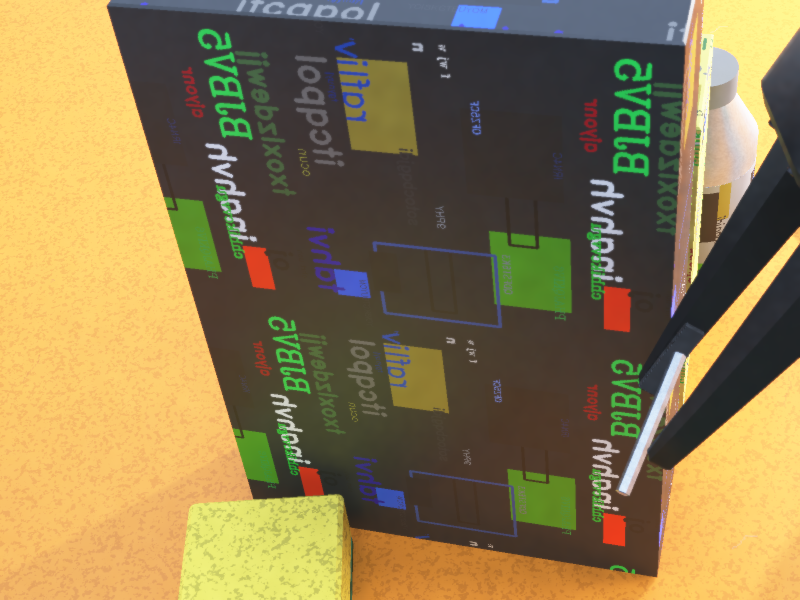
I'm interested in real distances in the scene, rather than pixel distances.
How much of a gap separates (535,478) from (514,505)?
0.074 feet

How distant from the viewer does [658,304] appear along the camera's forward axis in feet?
1.528

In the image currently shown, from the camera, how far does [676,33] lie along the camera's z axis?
39.3cm

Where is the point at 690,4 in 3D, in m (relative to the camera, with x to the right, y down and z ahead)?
(0.084, -0.085, 0.402)

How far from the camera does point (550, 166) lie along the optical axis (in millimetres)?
434

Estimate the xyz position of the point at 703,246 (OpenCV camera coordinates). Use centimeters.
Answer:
(14.5, -2.6, 66.6)

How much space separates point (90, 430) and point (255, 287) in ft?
0.642

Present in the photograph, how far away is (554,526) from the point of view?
0.574 m

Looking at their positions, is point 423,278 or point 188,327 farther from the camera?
point 188,327

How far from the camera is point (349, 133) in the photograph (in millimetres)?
446

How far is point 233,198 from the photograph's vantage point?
48.2 cm

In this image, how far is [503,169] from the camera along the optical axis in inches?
17.34

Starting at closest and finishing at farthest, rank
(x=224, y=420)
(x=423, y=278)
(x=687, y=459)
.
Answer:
(x=423, y=278)
(x=687, y=459)
(x=224, y=420)

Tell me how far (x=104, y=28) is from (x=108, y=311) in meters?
0.262

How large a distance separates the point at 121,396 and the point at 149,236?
0.114m

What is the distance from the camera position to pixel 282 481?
60.2cm

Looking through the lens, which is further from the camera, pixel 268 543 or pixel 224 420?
pixel 224 420

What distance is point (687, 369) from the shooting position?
2.127 feet

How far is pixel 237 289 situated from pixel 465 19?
0.510 ft

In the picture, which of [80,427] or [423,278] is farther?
[80,427]

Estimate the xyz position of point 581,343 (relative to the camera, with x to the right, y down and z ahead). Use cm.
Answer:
(6.4, 1.5, 48.9)

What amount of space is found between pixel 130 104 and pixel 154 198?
0.303 ft

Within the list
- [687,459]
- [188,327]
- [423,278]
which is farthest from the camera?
[188,327]
